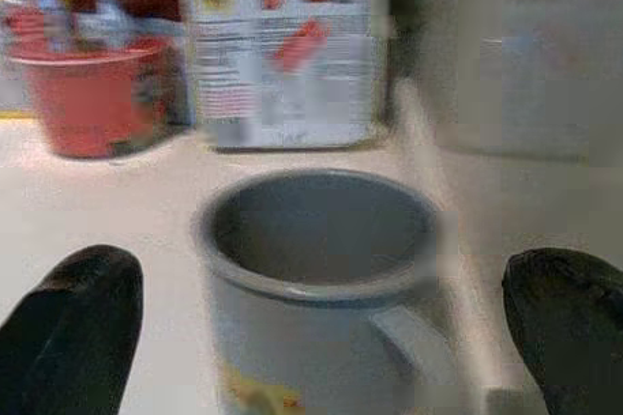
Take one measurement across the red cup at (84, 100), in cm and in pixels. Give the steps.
Real span ≈ 9.9 cm
Edges: (32, 104), (164, 94)
Span in pixels = sqrt((164 - 32)^2 + (104 - 94)^2) = 132 px
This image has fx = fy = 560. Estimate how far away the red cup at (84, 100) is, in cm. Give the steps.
Distance = focal length * real span / span in pixels = 560 * 9.9 / 132 = 42.0 cm
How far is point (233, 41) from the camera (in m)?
0.39
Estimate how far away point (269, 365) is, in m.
0.16
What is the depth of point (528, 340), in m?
0.10
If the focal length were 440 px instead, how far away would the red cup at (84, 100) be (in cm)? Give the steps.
Distance = focal length * real span / span in pixels = 440 * 9.9 / 132 = 33.0 cm
